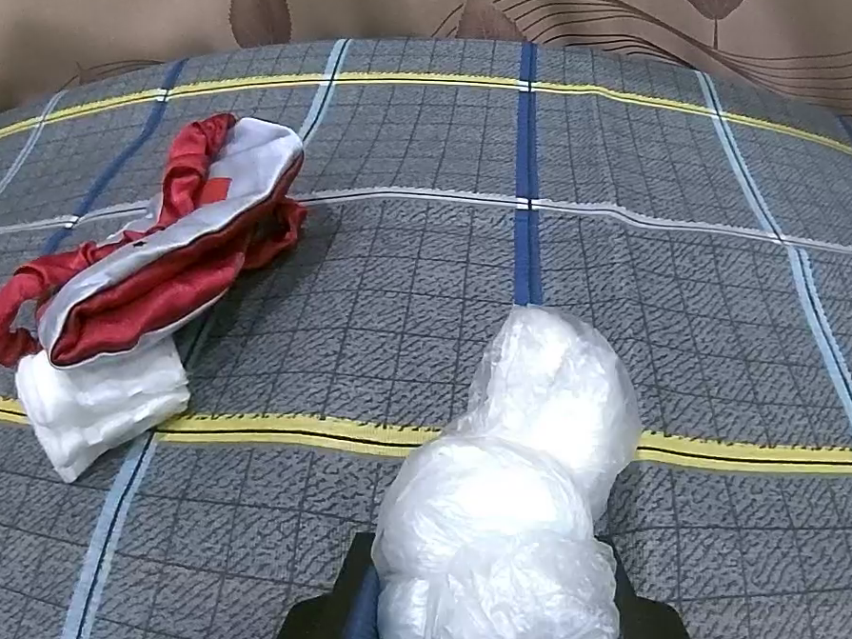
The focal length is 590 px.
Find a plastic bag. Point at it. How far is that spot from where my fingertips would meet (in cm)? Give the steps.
Where the fingertips would meet: pixel (487, 565), depth ≈ 12.9 cm
Plastic bag: pixel (498, 615), depth ≈ 8.4 cm
Forward = object depth − fingertip depth = 8.4 − 12.9 = -4.5 cm
Right of the fingertips ≈ 0.1 cm
Down from the fingertips ≈ -0.5 cm
Straight-line distance = √(forward² + right² + down²) = √((-4.5)² + 0.1² + (-0.5)²) = 4.5 cm
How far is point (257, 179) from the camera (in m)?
0.16
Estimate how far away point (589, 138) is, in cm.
24.6
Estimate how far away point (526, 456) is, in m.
0.10
